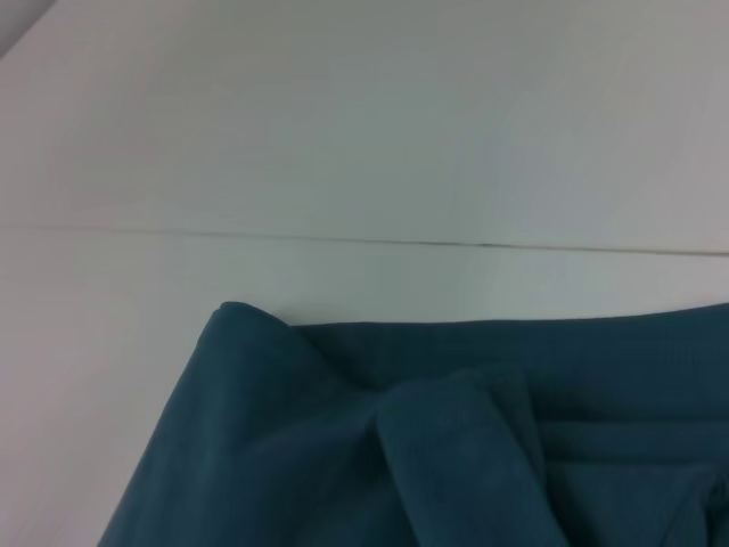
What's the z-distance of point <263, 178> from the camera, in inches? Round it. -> It's roughly 17 inches from the lens.
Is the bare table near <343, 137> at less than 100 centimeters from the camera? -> Yes
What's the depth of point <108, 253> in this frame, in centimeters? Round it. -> 43 centimeters.
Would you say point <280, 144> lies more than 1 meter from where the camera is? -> No
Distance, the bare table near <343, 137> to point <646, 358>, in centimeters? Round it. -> They're about 24 centimeters apart.
